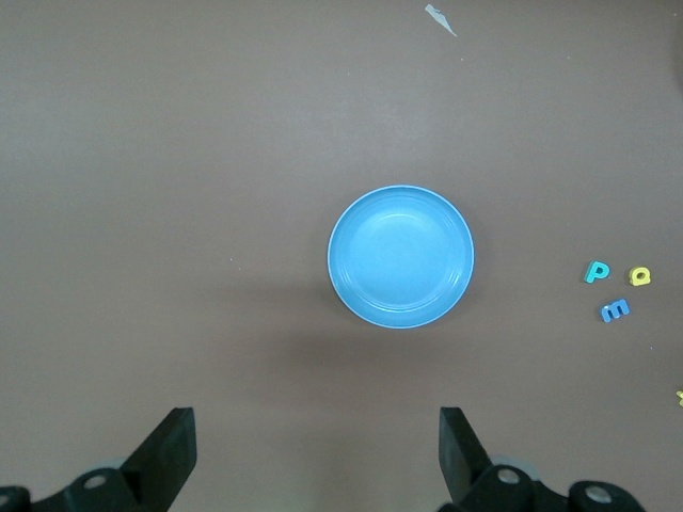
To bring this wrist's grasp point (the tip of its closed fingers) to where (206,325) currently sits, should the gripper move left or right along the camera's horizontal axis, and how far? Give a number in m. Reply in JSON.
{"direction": "left", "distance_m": 0.195}

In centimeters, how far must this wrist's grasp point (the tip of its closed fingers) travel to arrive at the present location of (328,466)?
54.1

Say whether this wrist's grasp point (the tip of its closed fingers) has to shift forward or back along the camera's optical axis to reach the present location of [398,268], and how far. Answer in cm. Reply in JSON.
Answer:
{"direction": "forward", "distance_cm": 41.6}

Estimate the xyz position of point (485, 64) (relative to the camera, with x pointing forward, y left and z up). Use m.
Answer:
(0.540, -0.184, 0.258)

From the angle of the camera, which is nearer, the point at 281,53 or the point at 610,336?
the point at 281,53

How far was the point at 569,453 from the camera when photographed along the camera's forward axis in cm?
62.0

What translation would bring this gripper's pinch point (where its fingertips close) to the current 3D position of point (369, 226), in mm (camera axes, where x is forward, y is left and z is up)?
(408, -45, 109)

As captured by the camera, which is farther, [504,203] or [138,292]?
[138,292]

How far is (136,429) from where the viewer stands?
0.64m

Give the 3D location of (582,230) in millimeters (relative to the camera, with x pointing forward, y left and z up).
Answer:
(569, -329, 41)

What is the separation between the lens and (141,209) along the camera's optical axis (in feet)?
1.93

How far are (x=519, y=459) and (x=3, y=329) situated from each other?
2.656 ft

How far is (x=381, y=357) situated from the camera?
0.61 meters

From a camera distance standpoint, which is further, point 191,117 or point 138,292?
point 138,292

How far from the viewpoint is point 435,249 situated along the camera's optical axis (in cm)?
57.4

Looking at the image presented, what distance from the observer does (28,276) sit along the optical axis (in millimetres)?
610

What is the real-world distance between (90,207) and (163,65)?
0.742 ft

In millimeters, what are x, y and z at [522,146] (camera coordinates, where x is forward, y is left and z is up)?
(554, -239, 154)

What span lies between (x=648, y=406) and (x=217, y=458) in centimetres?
65.6

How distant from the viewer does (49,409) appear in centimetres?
64.2

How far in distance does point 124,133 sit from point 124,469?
1.869 feet

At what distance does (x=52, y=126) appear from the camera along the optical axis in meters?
0.57

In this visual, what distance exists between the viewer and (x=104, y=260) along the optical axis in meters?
0.60

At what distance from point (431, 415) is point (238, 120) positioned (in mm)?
510

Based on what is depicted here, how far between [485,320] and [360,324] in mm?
180
